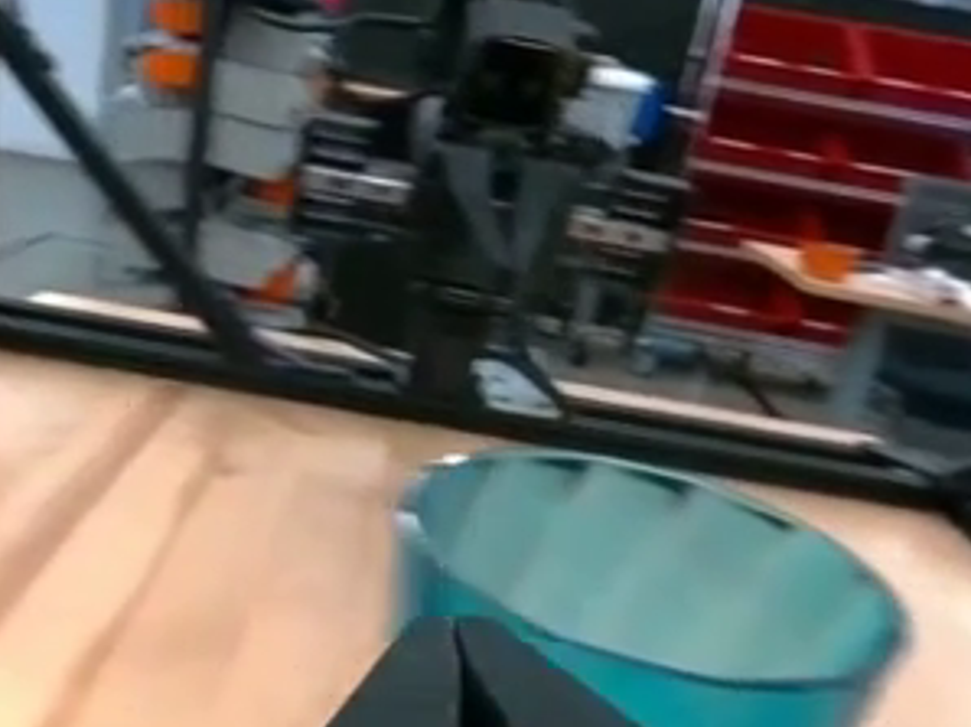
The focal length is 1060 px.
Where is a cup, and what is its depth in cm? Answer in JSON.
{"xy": [666, 621], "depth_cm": 21.8}
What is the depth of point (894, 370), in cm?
285.2
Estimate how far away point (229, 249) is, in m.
2.529
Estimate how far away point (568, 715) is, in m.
0.079
